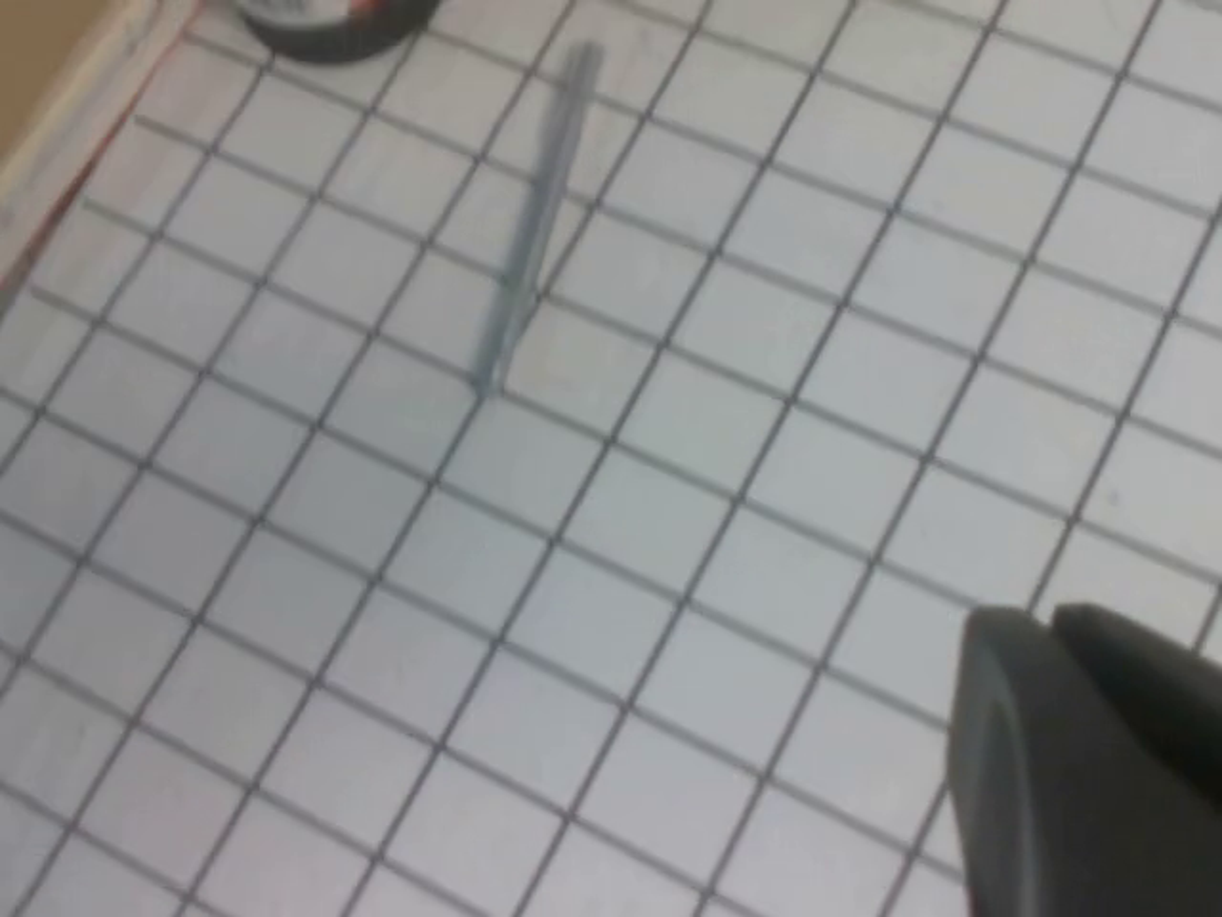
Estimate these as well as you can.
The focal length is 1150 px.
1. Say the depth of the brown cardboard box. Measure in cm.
42.9cm.
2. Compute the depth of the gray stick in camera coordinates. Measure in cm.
40.7cm.
